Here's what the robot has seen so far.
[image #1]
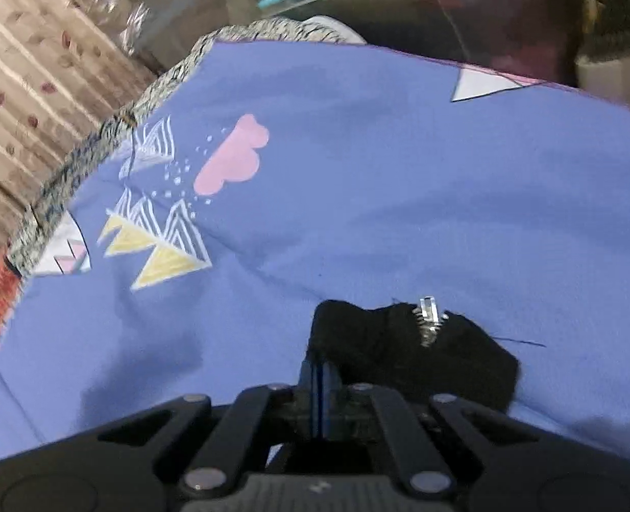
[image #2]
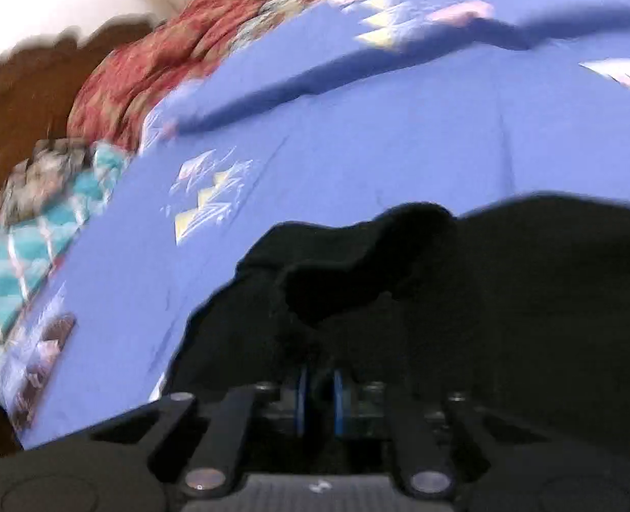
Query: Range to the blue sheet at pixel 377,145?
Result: approximately 15.4 inches
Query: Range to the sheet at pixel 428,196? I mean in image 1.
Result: approximately 8.6 inches
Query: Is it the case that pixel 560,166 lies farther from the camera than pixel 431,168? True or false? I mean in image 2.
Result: false
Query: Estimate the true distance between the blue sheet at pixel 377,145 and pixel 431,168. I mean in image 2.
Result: approximately 3.5 inches
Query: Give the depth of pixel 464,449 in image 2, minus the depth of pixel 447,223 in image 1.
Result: -5.2 inches
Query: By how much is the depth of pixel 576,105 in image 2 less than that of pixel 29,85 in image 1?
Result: 22.6 inches
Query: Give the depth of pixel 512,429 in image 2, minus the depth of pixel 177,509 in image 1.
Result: 0.9 inches
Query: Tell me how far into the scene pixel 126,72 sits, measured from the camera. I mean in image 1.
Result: approximately 40.3 inches
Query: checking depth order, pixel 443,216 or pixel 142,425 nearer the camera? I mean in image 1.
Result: pixel 142,425
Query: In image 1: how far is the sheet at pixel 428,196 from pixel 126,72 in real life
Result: approximately 46.8 inches
